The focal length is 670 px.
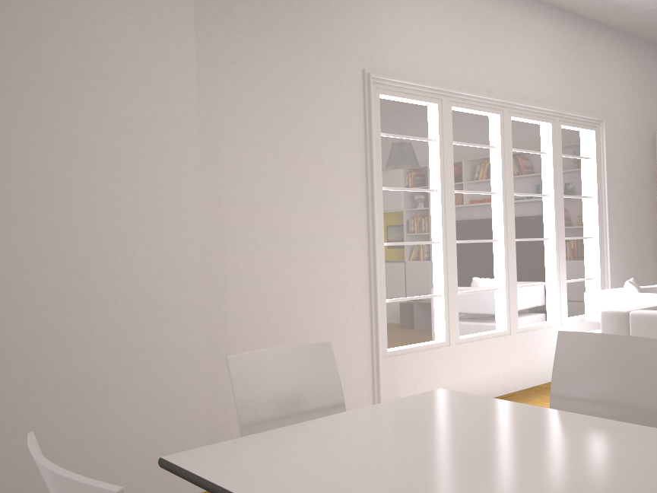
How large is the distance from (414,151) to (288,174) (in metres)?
1.26

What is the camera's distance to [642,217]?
7373mm

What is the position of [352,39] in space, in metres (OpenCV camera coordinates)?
(0.17, -1.43, 4.64)

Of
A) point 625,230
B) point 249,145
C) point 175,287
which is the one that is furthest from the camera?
point 625,230

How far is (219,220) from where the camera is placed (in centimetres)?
394

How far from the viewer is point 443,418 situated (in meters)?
2.23

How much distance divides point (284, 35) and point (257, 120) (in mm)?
606

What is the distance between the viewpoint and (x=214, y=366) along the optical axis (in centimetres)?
390

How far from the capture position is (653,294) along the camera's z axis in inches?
207

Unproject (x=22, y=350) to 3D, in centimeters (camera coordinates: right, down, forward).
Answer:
(-138, 47, 307)

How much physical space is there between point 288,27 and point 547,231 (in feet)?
10.7

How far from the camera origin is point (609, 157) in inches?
273

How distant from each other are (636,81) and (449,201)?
3.52m

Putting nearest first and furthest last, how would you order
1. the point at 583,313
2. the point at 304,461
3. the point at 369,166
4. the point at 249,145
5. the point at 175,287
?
the point at 304,461
the point at 175,287
the point at 249,145
the point at 369,166
the point at 583,313

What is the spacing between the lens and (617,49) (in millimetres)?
7083

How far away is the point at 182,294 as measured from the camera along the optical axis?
3583 mm

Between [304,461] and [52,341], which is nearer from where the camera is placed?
[304,461]

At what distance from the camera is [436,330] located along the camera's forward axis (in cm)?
522

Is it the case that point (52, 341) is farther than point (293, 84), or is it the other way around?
point (293, 84)

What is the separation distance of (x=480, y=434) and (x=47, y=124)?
7.82 feet

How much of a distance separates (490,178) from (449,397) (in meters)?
3.50

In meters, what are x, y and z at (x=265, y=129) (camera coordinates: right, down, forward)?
(-0.39, -0.72, 4.16)

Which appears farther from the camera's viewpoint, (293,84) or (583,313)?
(583,313)
